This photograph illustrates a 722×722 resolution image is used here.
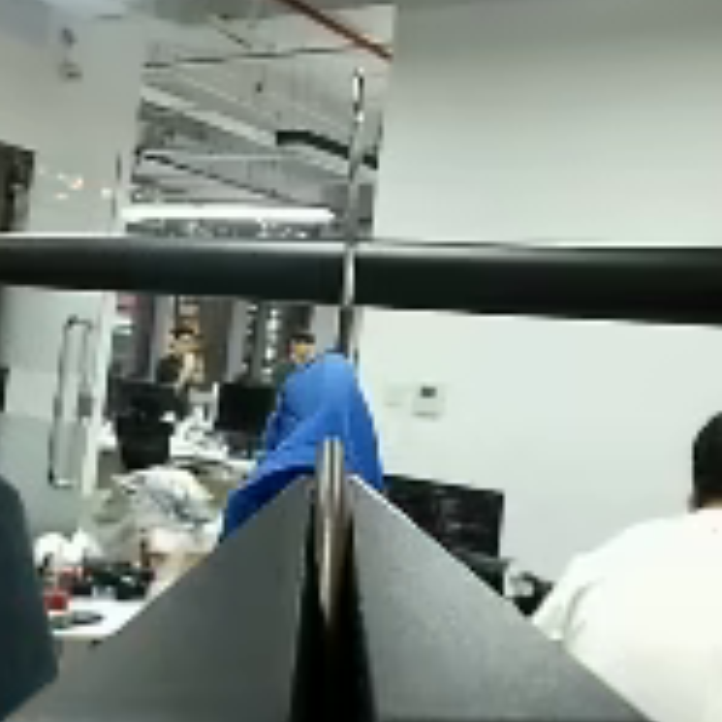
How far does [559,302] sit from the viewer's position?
0.366 m

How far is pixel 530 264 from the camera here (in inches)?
14.61

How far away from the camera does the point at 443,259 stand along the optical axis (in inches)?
15.52

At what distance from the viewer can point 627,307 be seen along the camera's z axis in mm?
354

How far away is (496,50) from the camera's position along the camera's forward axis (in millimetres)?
2797

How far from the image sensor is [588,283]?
0.357 metres

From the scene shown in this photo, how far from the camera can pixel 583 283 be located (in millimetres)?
358

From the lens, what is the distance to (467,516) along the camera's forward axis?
2.306 metres
